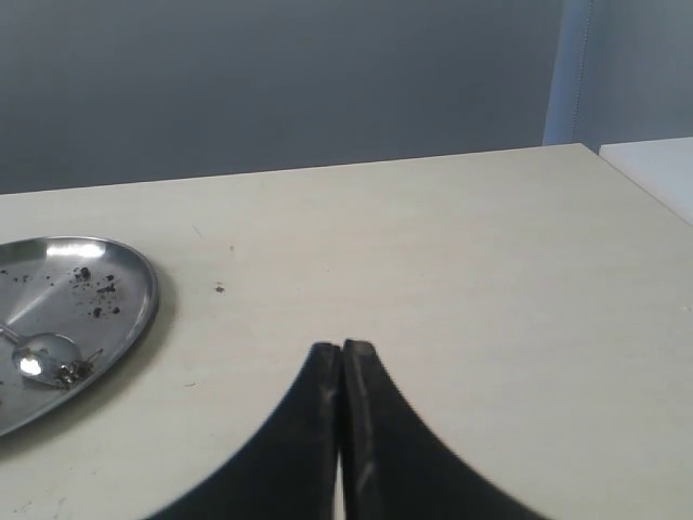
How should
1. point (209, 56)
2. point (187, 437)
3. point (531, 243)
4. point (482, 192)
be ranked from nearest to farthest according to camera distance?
point (187, 437) → point (531, 243) → point (482, 192) → point (209, 56)

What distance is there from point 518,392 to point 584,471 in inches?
2.41

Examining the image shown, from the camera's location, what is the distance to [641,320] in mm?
401

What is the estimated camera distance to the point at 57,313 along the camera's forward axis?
1.468ft

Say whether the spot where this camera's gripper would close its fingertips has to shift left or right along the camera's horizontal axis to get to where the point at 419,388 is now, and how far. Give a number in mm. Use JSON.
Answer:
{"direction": "right", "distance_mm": 50}

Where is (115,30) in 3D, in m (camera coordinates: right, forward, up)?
(-0.352, 0.825, 0.317)

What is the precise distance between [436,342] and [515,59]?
0.617m

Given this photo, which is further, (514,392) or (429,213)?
(429,213)

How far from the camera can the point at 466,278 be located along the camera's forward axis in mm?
457

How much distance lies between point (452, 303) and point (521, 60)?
0.573 m

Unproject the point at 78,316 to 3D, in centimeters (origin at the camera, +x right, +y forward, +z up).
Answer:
(-22.0, 44.3, -6.5)

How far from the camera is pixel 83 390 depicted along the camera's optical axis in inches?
14.83

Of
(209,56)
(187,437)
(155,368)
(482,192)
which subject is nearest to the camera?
(187,437)

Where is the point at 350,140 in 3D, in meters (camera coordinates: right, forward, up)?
(0.009, 0.914, 0.167)

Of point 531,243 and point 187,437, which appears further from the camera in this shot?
point 531,243

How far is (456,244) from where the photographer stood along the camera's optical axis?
19.81 inches

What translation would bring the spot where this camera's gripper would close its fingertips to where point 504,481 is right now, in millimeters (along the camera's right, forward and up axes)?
(89, 180, -104)

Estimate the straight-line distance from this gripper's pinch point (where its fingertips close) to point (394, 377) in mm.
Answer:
259

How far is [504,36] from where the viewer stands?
836 mm

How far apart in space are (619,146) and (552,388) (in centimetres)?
42.4

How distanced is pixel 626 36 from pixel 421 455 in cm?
85.1

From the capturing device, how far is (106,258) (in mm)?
504

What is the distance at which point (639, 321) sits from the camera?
40.0 cm

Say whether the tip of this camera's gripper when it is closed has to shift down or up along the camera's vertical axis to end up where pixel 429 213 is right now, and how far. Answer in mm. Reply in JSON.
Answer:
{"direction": "up", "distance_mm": 57}

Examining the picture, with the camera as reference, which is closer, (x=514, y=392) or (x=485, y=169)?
(x=514, y=392)

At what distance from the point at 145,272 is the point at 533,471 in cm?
34.5

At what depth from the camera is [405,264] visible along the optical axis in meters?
0.480
